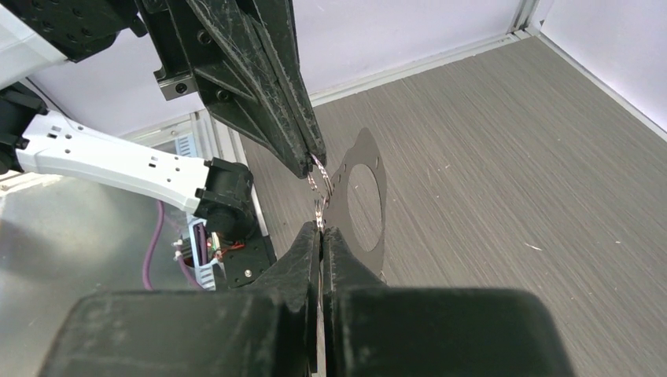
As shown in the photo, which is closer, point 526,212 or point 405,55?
point 526,212

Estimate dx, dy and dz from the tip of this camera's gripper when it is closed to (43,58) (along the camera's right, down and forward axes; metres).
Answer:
(-0.213, -0.120, 0.104)

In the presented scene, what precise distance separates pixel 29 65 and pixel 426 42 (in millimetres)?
748

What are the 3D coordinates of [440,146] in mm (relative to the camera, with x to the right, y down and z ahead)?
(205, -86, 630)

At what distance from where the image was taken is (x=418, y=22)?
2.428 ft

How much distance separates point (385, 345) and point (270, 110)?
4.71 inches

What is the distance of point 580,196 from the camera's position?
1.810 ft

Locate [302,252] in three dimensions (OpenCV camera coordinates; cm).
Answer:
(-0.9, 1.9, 10.8)

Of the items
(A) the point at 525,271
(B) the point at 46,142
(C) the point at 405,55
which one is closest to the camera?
(B) the point at 46,142

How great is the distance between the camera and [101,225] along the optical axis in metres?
0.600

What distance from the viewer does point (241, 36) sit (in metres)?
0.133

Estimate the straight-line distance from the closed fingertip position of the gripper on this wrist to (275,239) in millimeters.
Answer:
423

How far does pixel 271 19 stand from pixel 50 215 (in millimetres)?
698

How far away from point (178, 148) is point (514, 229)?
0.635m

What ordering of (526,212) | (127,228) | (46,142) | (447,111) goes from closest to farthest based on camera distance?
(46,142), (526,212), (127,228), (447,111)

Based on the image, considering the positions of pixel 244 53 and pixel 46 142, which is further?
pixel 46 142

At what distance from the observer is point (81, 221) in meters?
0.609

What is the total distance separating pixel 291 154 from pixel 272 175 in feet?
1.622

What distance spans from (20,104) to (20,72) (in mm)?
121

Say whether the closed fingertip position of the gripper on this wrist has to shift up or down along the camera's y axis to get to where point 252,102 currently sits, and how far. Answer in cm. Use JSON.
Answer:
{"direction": "up", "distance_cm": 6.1}

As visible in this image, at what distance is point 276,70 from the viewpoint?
13.8 cm

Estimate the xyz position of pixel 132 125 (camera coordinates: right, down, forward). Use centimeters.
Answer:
(-40.9, -14.1, 70.2)

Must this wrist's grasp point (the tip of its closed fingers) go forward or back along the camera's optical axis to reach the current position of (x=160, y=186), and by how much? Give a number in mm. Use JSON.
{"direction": "forward", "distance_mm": 267}

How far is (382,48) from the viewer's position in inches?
30.06

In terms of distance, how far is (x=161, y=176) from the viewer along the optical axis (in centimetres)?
41.9

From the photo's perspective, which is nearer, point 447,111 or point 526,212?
point 526,212

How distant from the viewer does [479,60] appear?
747 millimetres
